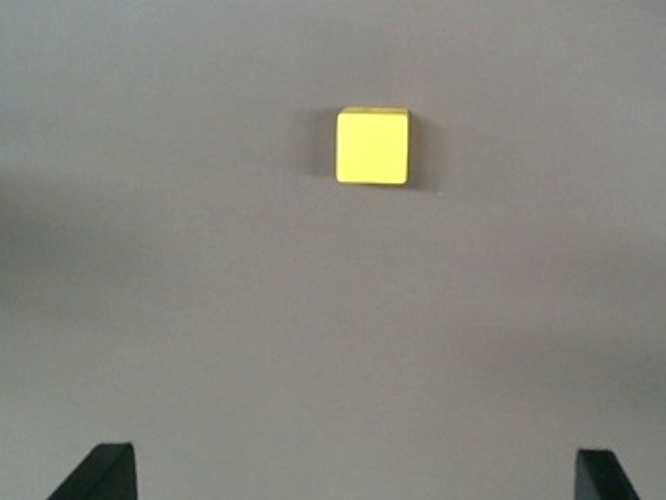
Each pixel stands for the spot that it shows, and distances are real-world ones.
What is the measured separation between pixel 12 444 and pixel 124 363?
13.2 cm

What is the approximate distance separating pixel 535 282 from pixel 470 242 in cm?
6.2

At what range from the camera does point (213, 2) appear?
55.9 cm

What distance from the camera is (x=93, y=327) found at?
0.648m

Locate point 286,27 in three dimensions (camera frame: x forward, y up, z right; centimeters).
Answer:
(55.7, 16.7, -3.4)

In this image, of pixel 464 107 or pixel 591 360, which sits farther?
pixel 591 360

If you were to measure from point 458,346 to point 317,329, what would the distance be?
0.116m

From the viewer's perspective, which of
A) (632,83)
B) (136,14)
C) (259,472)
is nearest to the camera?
(632,83)

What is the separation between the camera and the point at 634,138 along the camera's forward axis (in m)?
0.543

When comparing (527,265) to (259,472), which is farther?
(259,472)

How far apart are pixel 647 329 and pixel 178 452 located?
0.408 metres

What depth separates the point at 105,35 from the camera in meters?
0.578

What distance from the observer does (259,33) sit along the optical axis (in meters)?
0.561

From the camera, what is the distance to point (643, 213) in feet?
1.830

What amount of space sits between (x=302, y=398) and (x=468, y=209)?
213 mm

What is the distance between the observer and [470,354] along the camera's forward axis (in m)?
0.610

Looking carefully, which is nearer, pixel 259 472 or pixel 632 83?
pixel 632 83

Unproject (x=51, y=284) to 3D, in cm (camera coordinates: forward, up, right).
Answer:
(64.3, -2.7, -22.9)

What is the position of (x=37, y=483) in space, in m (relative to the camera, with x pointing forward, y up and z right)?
(0.700, -0.204, -0.257)

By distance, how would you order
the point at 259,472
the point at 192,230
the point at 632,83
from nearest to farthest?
the point at 632,83
the point at 192,230
the point at 259,472

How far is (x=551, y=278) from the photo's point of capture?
0.583 meters

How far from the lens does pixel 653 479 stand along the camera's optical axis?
0.619 m

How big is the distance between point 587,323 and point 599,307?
16 millimetres
